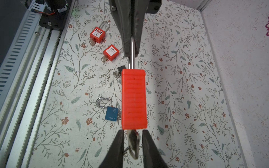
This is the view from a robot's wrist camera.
Q1. Along the gripper's pointing direction, would the blue padlock at pixel <111, 113> lie beyond a 8 centimeters advance? Answer yes or no.
A1. yes

Q2. Q: how far are the fingertips from the key at pixel <134, 139>?
A2. Measured from the fingertips, the key at pixel <134, 139> is 1.0 centimeters away.

Q3. Which side of the fingers is the blue padlock at pixel <111, 113> on, and how far over?
A3. Lining my fingers up with the blue padlock at pixel <111, 113> takes a sideways move of 6.4 centimeters to the left.

Q4. Distance from the end of the fingers to the red padlock at pixel <134, 98>, please.
A4. The distance from the fingertips to the red padlock at pixel <134, 98> is 4.1 centimeters.

